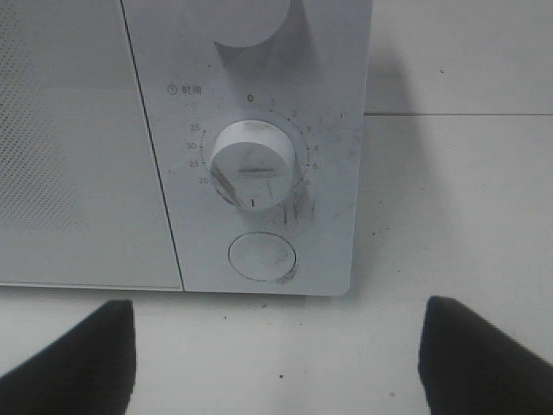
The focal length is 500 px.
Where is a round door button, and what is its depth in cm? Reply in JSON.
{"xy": [262, 257], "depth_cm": 26.2}
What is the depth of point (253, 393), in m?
0.251
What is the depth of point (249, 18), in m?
0.171
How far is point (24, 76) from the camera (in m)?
0.212
